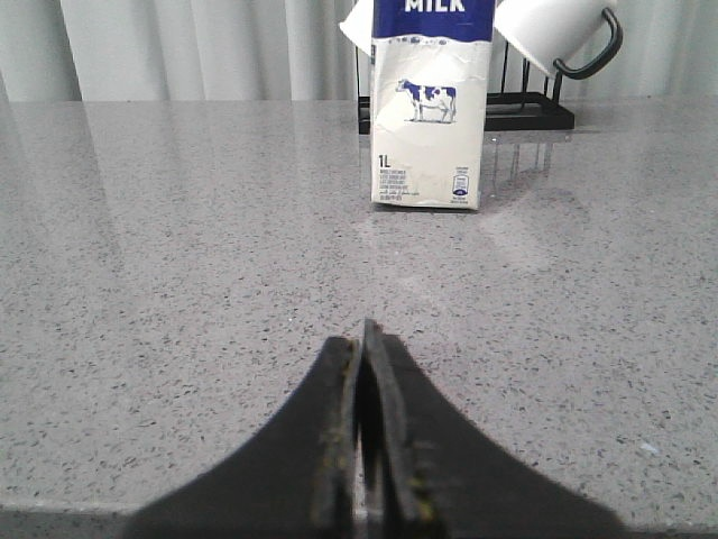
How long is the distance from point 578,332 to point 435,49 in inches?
7.40

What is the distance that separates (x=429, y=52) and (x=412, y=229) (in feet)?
0.362

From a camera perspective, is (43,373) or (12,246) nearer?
(43,373)

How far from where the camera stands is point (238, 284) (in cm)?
30.0

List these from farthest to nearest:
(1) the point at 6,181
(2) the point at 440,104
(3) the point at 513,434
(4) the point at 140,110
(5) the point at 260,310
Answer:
(4) the point at 140,110 > (1) the point at 6,181 > (2) the point at 440,104 > (5) the point at 260,310 > (3) the point at 513,434

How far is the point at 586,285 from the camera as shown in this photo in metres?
0.290

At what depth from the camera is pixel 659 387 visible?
0.717ft

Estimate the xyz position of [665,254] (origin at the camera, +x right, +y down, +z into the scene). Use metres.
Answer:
(0.177, 0.006, 0.320)

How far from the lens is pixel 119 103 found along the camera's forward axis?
751mm

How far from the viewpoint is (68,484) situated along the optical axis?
7.23 inches

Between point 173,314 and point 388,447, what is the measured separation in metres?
0.218

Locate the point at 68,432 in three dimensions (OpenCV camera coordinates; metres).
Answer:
(-0.107, 0.069, 0.205)

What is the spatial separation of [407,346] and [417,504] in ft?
0.610

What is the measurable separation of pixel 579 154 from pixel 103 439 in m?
0.444

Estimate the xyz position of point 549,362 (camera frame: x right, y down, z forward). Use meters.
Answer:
(0.080, 0.050, 0.235)

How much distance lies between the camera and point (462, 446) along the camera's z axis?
0.074 meters

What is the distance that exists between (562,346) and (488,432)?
67 millimetres

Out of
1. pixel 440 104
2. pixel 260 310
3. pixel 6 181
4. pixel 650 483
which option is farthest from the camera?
pixel 6 181

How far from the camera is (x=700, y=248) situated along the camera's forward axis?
32.5cm

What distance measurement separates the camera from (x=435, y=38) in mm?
335

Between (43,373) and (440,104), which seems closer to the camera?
(43,373)

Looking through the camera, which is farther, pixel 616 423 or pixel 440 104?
pixel 440 104

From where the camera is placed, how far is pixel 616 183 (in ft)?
1.407
